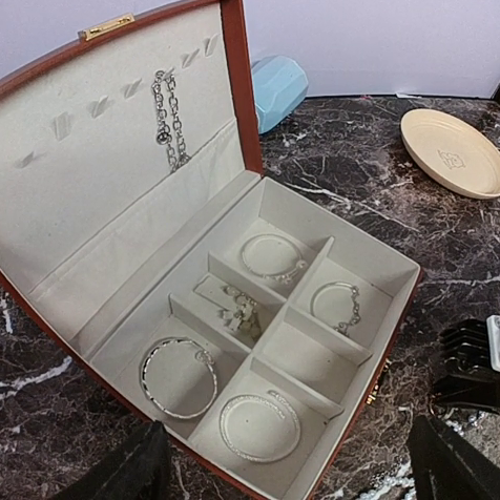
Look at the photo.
Vertical direction in the photo, the box lid near (x=71, y=195) to the jewelry box near (x=232, y=310): down.
Since the box lid near (x=71, y=195) won't move, the jewelry box near (x=232, y=310) must go to the left in the image to meet it.
Pushing the jewelry box near (x=232, y=310) to the box lid near (x=71, y=195) moves it, in depth from the camera, closer
